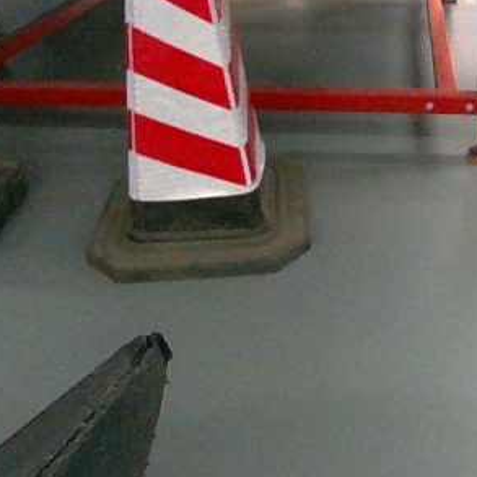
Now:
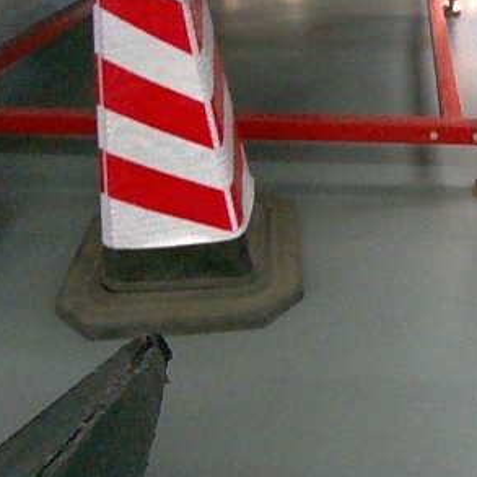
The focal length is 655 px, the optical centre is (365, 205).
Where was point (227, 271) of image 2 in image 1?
[242, 222]
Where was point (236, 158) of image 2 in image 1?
[250, 121]
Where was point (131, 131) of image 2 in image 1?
[157, 92]
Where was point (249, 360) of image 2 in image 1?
[263, 299]
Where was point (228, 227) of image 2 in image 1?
[243, 182]
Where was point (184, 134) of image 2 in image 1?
[204, 96]
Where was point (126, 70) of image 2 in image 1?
[153, 37]
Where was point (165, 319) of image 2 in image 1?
[186, 265]
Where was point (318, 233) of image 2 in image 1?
[323, 194]
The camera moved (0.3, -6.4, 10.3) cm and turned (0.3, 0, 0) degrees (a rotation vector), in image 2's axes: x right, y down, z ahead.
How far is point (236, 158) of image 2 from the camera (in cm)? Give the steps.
Match in image 1: (250, 121)
Lens distortion: small
Without the rotation = (250, 121) rotated by (-0.3, 0, 0) degrees = (250, 124)
Shift in y = 124 − 158 = -34 px
Pixels from centre = 124 − 205 = -81 px
Depth = (focal length × move down − pixels from centre × move ahead) / shift = (655 × (-6.4) − (-81) × 10.3) / (-34) = (-4192 − (-834.3)) / (-34) = -3357.7 / (-34) = 98.8 cm
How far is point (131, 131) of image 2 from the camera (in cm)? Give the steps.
Match in image 1: (157, 92)
Lens distortion: small
Without the rotation = (157, 92) rotated by (-0.3, 0, 0) degrees = (157, 96)
Shift in y = 96 − 131 = -35 px
Pixels from centre = 96 − 205 = -109 px
Depth = (focal length × move down − pixels from centre × move ahead) / shift = (655 × (-6.4) − (-109) × 10.3) / (-35) = (-4192 − (-1122.7)) / (-35) = -3069.3 / (-35) = 87.7 cm
